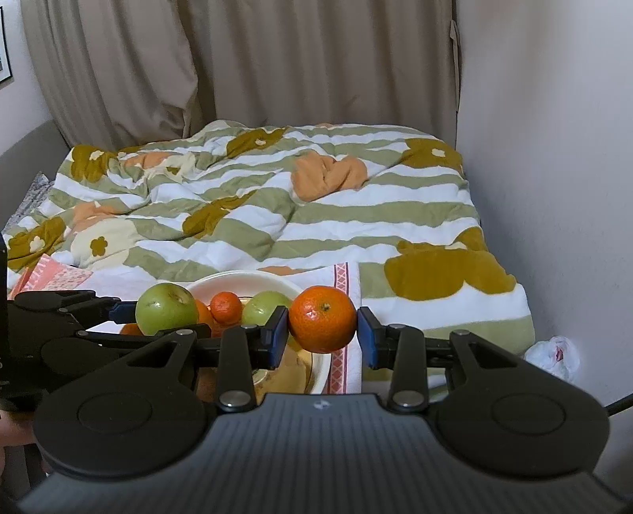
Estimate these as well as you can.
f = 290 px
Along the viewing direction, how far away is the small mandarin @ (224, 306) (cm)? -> 29.2
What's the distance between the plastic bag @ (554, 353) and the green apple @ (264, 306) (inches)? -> 23.8
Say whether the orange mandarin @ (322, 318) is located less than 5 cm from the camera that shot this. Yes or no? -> No.
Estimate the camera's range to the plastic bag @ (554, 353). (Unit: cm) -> 44.6
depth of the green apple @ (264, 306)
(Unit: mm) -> 262
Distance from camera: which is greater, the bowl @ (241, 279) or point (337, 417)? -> bowl @ (241, 279)
